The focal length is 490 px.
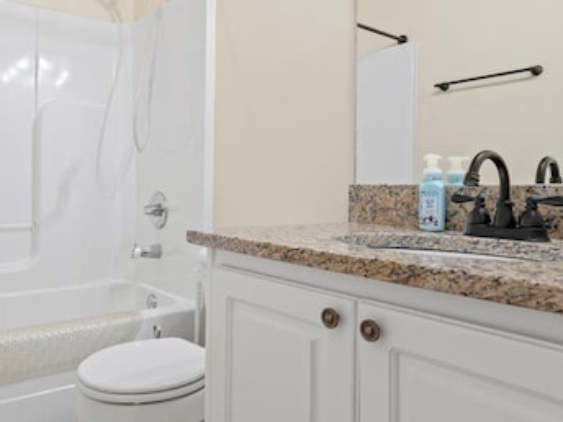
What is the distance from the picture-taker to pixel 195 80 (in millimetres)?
2069

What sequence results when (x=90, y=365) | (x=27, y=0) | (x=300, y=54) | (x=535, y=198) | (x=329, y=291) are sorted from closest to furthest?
(x=329, y=291) < (x=535, y=198) < (x=90, y=365) < (x=300, y=54) < (x=27, y=0)

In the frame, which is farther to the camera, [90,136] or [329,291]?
[90,136]

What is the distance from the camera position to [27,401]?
5.21ft

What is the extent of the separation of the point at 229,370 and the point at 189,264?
107 centimetres

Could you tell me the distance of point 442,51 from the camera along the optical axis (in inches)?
52.6

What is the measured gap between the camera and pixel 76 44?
236 centimetres

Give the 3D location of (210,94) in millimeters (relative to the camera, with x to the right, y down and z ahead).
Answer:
(-301, -488, 2004)

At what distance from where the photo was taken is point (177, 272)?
7.09 feet

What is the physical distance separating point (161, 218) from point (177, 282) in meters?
0.32

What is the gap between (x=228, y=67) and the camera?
1.94 m

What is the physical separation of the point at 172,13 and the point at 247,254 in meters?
1.64

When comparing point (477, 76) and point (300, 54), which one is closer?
point (477, 76)

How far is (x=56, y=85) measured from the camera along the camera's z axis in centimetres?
231

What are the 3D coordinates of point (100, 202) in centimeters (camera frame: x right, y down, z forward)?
(-97, -5, 250)

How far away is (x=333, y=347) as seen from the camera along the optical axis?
864 millimetres

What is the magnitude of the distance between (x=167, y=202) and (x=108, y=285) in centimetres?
62

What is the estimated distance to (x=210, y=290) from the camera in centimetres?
113

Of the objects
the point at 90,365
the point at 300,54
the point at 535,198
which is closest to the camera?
the point at 535,198

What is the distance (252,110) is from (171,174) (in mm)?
605

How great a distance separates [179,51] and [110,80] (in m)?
0.56

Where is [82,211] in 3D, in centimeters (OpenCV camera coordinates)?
(-104, 1, 243)
